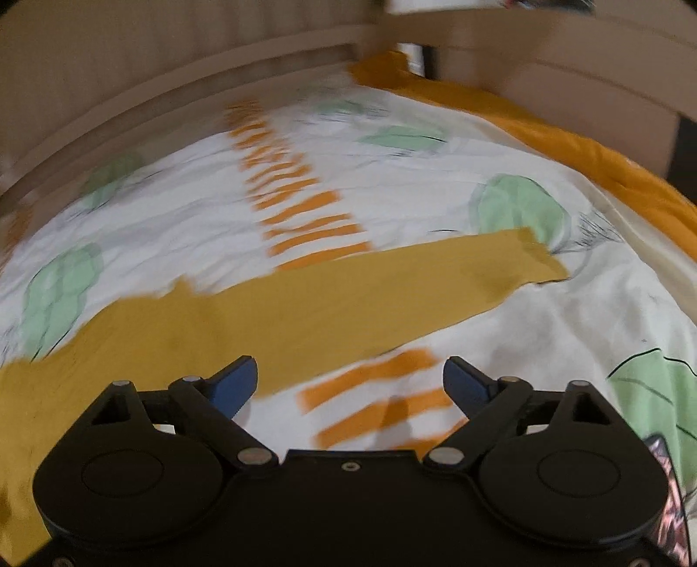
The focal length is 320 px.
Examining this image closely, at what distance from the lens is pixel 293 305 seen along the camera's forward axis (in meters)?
0.260

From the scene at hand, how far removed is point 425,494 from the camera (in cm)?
4.7

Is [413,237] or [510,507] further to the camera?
[413,237]

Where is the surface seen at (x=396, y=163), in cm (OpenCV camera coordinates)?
(5.7, -16.0, 40.0)

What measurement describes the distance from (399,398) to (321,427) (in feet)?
0.170

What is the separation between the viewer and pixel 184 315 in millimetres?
272

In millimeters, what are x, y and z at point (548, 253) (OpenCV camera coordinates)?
(183, -31, 264)

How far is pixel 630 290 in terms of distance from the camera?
0.657 feet

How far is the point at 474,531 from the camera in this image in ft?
0.122

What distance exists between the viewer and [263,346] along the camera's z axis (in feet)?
0.764

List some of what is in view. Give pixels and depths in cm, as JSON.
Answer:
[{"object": "orange blanket", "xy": [587, 148], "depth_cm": 30.4}]

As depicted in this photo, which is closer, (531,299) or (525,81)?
(531,299)

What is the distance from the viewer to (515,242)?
0.928 ft

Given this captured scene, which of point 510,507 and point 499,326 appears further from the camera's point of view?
point 499,326

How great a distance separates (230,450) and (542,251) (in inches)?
11.84

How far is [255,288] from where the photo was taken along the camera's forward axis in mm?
278

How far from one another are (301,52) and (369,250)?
0.967 meters

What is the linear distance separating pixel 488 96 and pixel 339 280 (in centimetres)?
56.0
